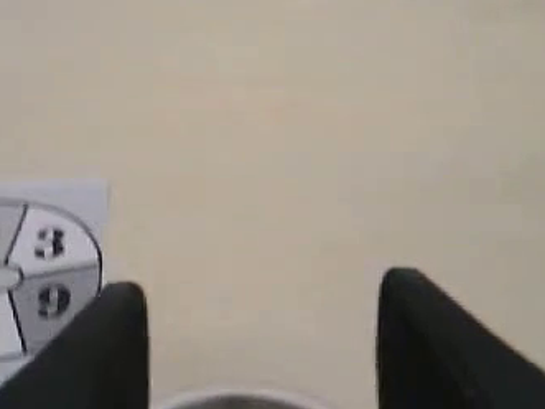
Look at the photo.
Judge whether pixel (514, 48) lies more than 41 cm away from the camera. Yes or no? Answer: Yes.
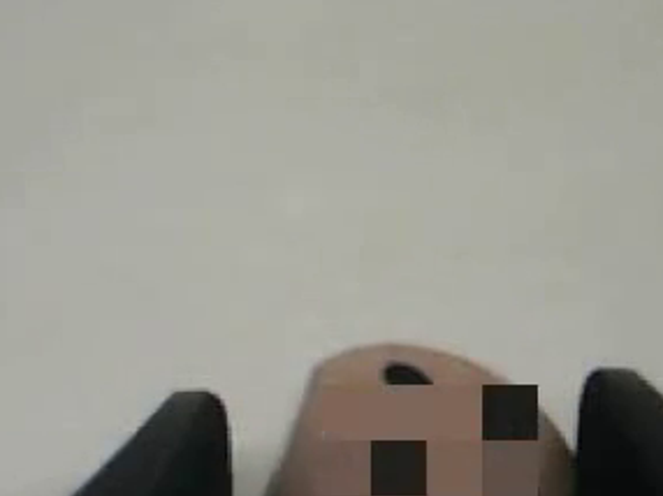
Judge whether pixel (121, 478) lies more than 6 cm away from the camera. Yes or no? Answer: Yes.
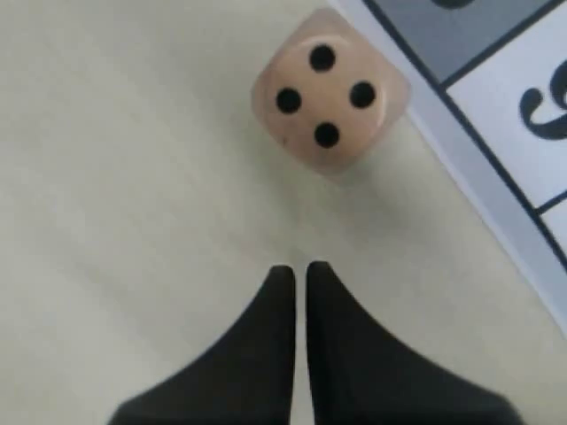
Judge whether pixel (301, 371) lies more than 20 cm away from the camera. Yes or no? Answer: No.
